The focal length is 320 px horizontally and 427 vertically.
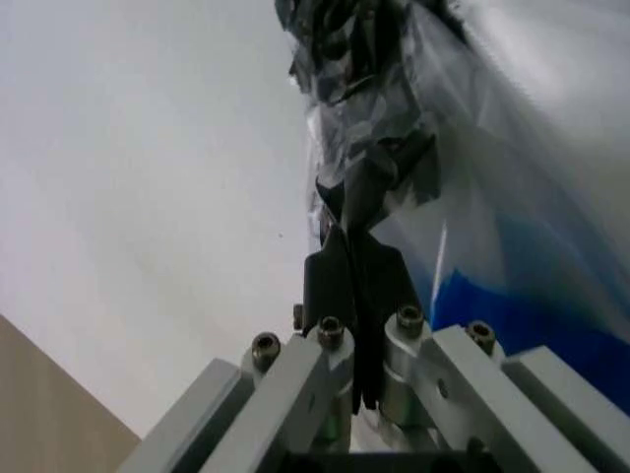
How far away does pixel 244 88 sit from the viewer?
0.190 meters

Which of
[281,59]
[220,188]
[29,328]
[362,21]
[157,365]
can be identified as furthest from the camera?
[29,328]

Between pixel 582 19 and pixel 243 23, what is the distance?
0.145 meters

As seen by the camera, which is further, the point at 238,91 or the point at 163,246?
the point at 163,246

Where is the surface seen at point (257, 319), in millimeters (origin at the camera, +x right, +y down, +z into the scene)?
(-48, 55, 295)

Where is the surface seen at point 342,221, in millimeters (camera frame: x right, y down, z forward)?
(13, -6, 129)

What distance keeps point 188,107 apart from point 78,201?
194 millimetres

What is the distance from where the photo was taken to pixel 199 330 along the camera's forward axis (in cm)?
35.1

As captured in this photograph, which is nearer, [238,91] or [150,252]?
[238,91]

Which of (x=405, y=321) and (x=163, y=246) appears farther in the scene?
(x=163, y=246)

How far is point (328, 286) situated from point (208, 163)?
0.156 meters

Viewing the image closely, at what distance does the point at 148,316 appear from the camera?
38.6 cm

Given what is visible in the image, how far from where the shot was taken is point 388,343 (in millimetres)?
89

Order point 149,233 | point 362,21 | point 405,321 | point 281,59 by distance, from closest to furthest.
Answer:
1. point 405,321
2. point 362,21
3. point 281,59
4. point 149,233

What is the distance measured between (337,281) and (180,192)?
0.623ft

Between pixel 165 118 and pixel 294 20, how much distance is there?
138 mm

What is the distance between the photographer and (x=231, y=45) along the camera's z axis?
0.591 ft

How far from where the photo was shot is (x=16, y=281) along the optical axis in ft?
1.675

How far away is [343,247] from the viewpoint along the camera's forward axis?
4.70 inches

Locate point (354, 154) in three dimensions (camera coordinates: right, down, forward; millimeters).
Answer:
(18, -26, 127)

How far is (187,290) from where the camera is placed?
1.051 feet

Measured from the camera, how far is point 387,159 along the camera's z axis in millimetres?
125

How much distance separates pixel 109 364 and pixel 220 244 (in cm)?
40.1
